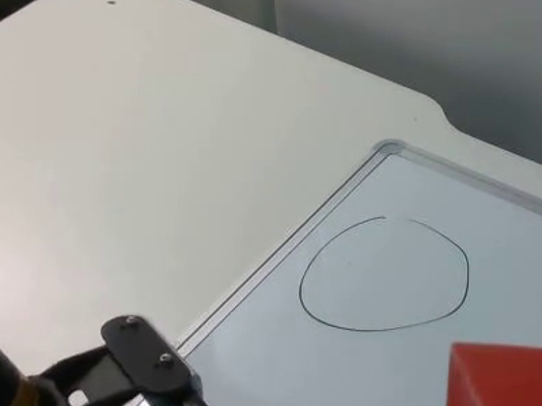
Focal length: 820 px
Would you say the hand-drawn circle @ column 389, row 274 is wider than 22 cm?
No
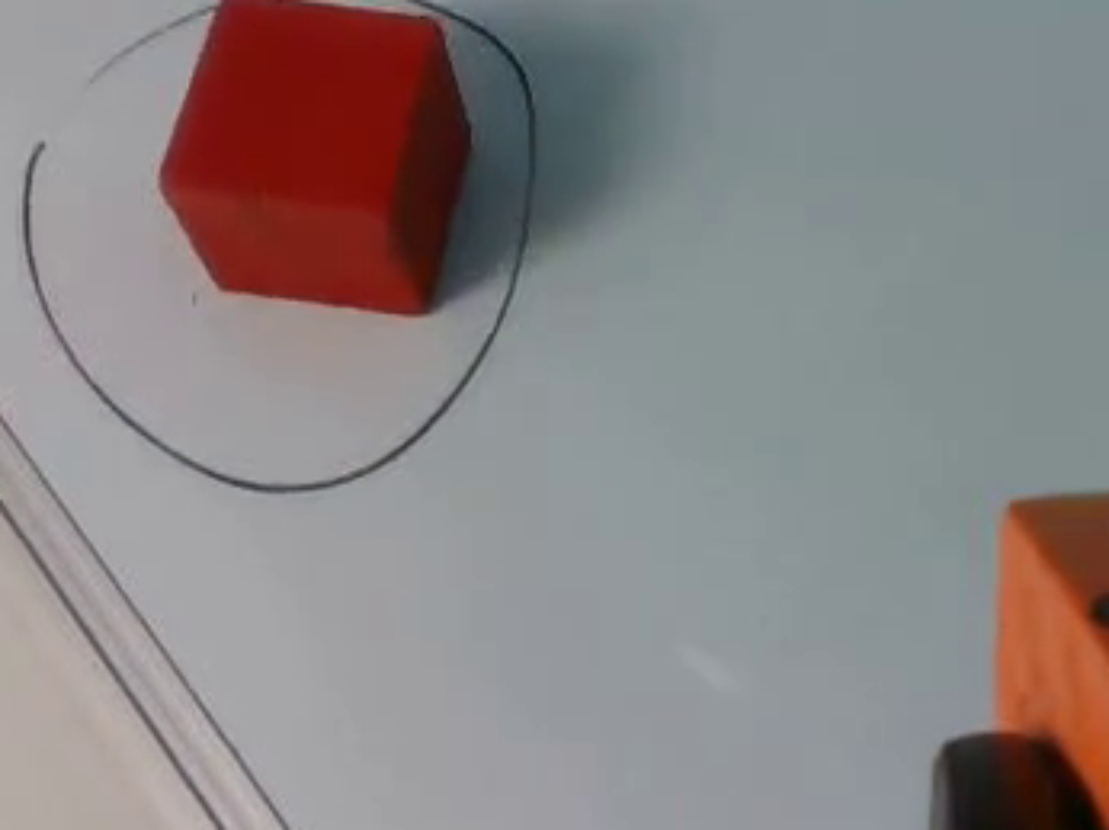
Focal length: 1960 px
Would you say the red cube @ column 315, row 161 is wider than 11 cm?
No
